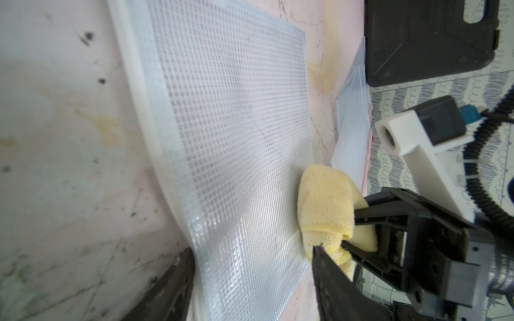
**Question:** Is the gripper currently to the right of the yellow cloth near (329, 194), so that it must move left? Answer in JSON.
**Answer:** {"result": false}

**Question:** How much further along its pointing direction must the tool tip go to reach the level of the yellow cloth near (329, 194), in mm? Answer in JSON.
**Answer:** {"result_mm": 58}

